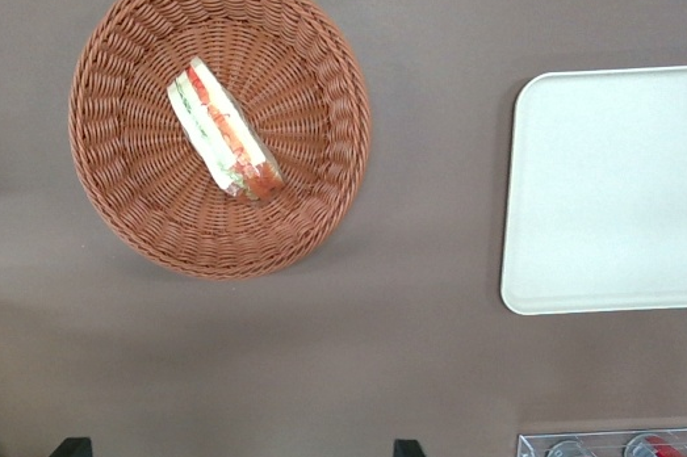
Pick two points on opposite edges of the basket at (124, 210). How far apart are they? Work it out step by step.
True size ≈ 29.1 cm
Edge pixels: (68, 122), (369, 122)
Apparent size = 369 - 68 = 301 px
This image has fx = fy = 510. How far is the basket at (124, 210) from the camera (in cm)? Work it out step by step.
Distance from the camera = focal length * true size / apparent size = 510 * 29.1 / 301 = 49.3 cm
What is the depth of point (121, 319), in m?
0.61
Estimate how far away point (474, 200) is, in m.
0.57
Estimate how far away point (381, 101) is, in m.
0.54
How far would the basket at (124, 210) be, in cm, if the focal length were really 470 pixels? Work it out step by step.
Distance from the camera = focal length * true size / apparent size = 470 * 29.1 / 301 = 45.4 cm
